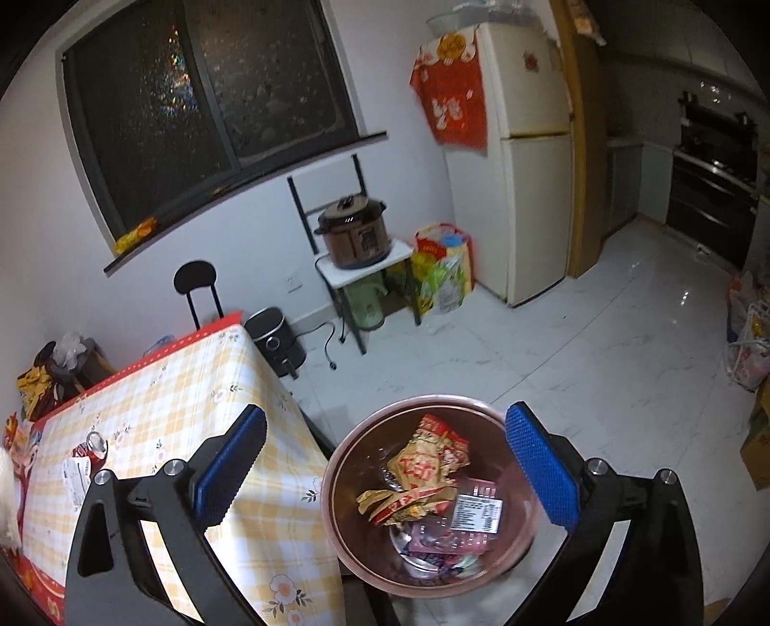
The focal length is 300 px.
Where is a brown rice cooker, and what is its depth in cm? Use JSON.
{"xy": [351, 227], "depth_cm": 108.8}
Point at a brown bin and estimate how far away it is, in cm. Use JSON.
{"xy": [365, 548], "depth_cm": 28.1}
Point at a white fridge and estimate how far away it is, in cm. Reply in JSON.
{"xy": [511, 192], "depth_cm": 104.9}
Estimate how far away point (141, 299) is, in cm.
112.8
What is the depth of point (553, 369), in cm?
111.9
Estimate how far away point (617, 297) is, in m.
1.302
